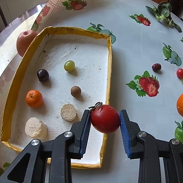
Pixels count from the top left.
Find the distance between the green grape at (69, 65) and the camera. (in mm) Number only.
234
What width must the gripper clear to close on the green grape at (69, 65)? (in mm) Number only.
25
Can you tell how far the dark purple grape at (43, 75) is from the camera? (in mm) Number only.
210
From this vantage point, how far off is the small orange tangerine at (34, 98)? (in mm) Number only.
177
